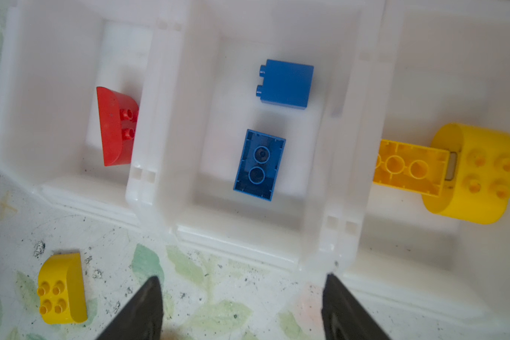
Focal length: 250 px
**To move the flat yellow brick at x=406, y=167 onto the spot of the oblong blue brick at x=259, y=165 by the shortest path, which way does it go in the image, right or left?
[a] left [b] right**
[a]

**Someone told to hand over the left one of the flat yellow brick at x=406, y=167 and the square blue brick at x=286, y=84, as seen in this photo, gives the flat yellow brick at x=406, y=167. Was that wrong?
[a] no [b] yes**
[b]

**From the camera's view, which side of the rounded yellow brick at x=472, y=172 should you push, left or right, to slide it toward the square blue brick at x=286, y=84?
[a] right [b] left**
[a]

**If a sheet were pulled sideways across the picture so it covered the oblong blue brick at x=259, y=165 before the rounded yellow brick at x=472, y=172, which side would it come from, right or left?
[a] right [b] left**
[b]

